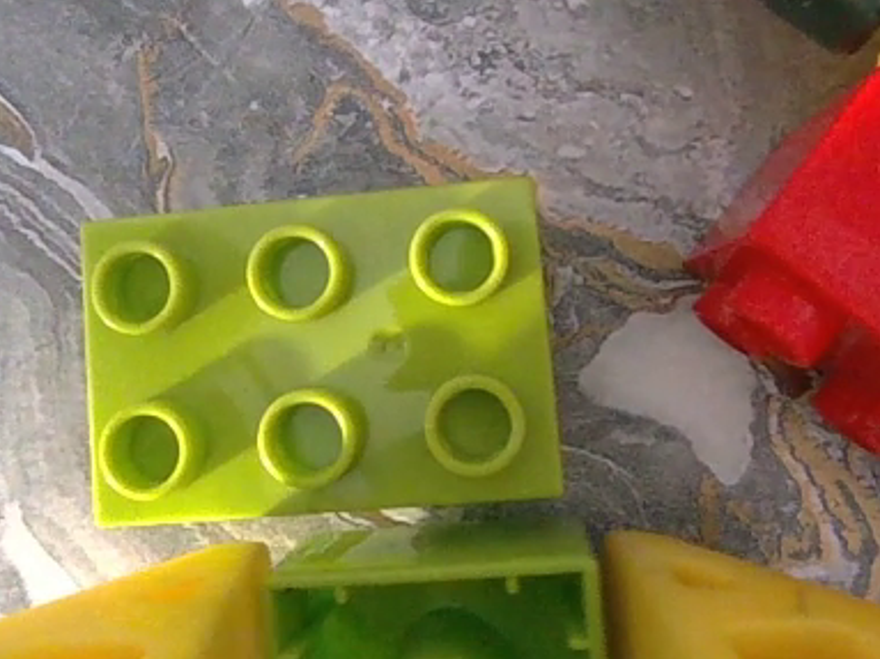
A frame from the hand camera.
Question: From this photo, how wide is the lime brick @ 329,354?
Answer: about 3.1 centimetres

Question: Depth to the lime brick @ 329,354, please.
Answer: about 8.9 centimetres

